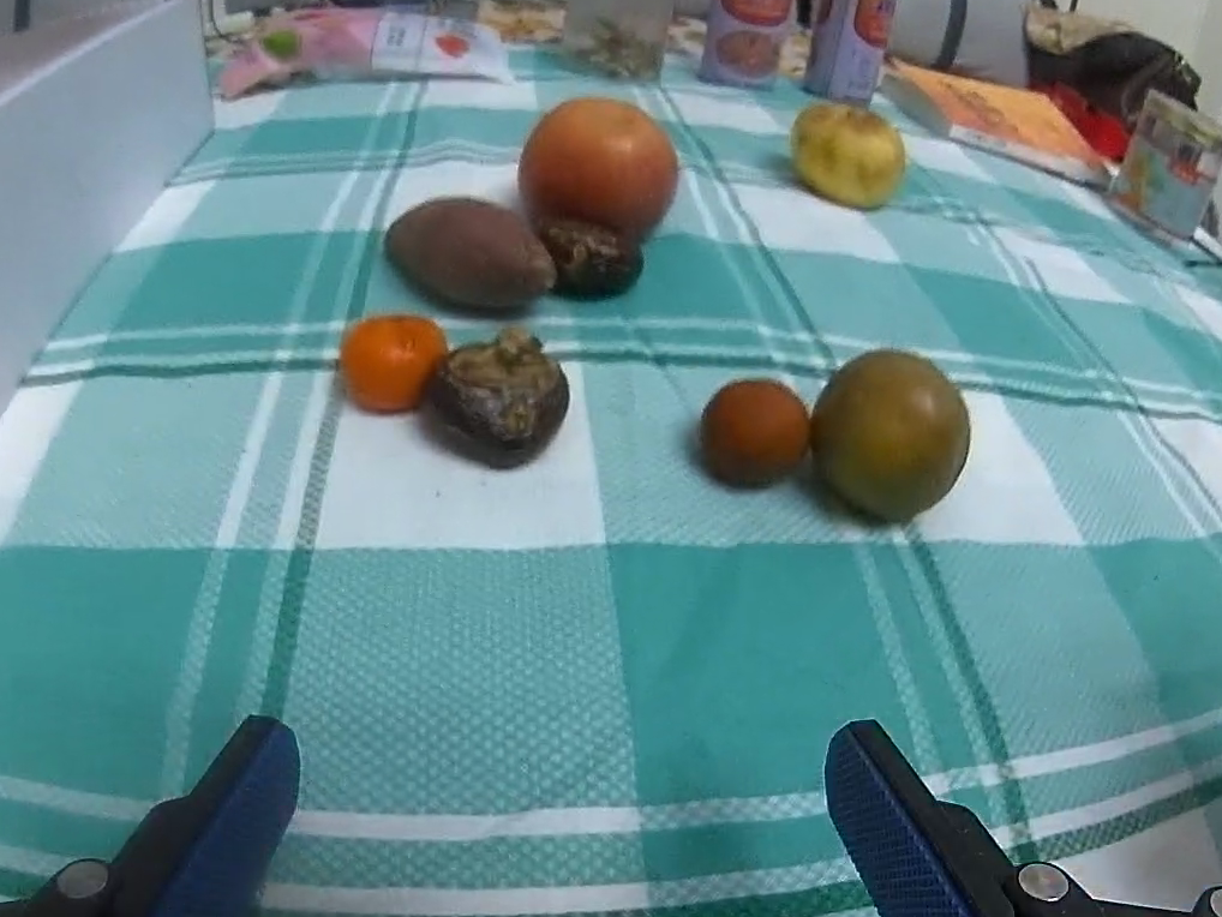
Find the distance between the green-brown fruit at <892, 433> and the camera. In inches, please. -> about 7 inches
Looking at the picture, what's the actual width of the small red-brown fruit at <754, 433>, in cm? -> about 3 centimeters
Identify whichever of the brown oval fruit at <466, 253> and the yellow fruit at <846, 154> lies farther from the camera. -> the yellow fruit
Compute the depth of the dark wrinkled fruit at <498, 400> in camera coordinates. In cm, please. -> about 20 centimeters
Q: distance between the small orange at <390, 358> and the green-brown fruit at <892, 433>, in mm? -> about 142 millimeters
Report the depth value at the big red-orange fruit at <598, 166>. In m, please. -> about 0.27 meters
